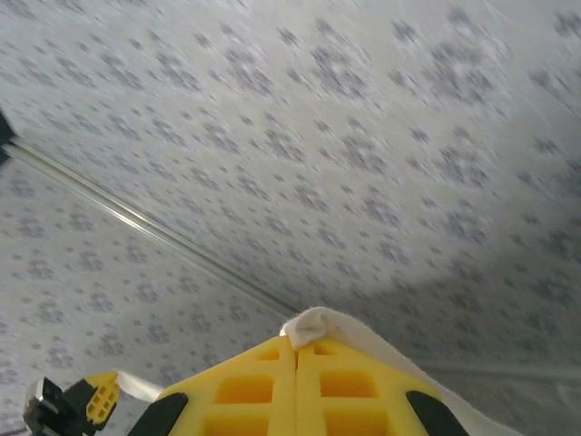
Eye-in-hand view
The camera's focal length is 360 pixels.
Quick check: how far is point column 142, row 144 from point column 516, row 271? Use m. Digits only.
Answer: 0.503
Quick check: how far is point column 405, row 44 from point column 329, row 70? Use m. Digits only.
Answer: 0.062
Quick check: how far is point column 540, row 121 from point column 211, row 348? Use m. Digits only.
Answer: 0.711
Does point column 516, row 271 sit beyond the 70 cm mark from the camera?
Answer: No.
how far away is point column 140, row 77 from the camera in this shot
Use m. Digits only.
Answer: 0.387
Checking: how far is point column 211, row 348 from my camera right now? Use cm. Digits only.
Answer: 75.8
